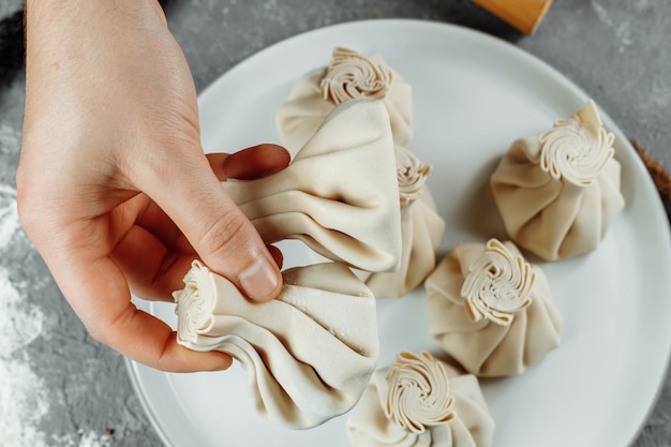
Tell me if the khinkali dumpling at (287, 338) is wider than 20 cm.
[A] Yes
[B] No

B

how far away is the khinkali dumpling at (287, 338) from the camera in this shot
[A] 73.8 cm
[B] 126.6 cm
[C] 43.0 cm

C

